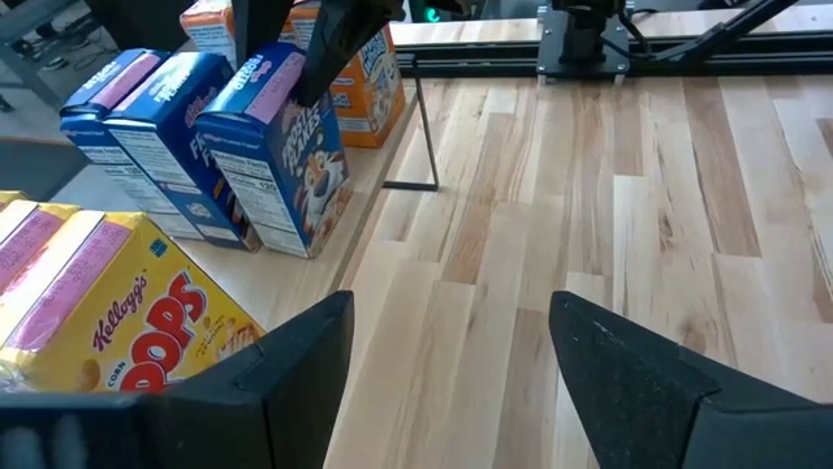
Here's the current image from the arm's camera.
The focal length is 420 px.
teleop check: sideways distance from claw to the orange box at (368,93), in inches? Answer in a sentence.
The sideways correction needed to align the end effector with the orange box at (368,93) is 2.0 in left.
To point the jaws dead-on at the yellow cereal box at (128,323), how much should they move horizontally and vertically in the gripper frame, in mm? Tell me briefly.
You'd move 131 mm left and 37 mm down.
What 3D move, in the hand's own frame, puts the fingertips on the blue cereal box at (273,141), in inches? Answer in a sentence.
It's 3.4 in left, 1.1 in up and 5.0 in forward in the gripper's frame.
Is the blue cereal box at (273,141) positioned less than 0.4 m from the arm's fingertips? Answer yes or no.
yes
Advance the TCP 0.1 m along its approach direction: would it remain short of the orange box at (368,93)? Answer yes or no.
yes
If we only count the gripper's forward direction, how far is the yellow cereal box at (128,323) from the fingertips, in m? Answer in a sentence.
To be level with the yellow cereal box at (128,323), the gripper must still advance 0.054 m.
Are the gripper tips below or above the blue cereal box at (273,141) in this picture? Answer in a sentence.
In the picture, the gripper tips are below the blue cereal box at (273,141).
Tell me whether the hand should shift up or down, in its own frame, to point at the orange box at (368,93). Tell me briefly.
Move up.
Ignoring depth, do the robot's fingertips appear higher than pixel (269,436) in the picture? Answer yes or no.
Yes.
